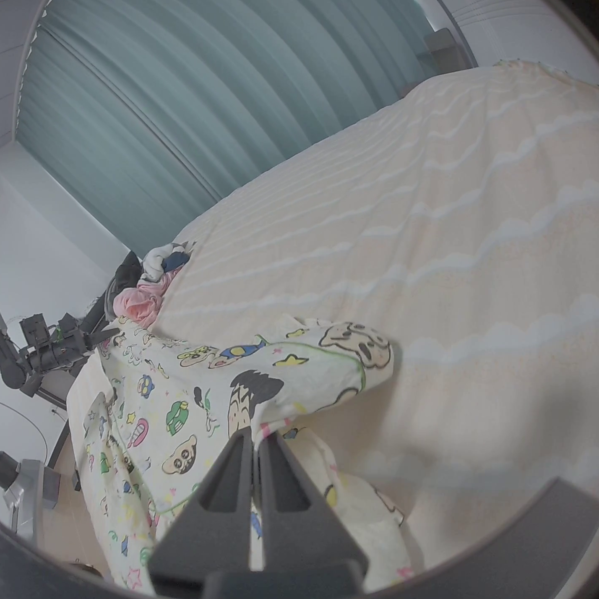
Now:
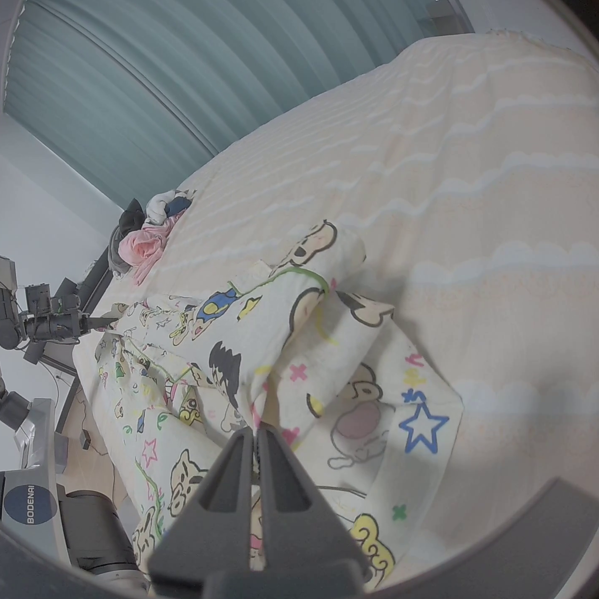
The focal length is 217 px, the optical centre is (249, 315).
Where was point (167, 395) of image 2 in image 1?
[151, 518]
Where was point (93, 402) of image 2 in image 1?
[81, 473]
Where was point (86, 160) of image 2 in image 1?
[93, 197]
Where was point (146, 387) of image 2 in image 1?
[129, 508]
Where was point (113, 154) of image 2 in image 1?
[118, 194]
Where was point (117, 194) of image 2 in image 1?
[122, 232]
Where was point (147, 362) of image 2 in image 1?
[131, 465]
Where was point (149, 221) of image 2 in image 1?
[145, 277]
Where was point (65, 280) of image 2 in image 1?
[66, 315]
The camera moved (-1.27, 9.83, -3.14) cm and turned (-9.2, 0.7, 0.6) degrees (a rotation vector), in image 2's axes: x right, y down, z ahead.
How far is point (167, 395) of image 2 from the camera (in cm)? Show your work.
In image 1: (151, 518)
Lens distortion: too large to triangulate
Depth by eye ≈ 22.5 cm
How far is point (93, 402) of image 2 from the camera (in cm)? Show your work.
In image 1: (81, 473)
Lens distortion: too large to triangulate
Depth by eye ≈ 42.3 cm
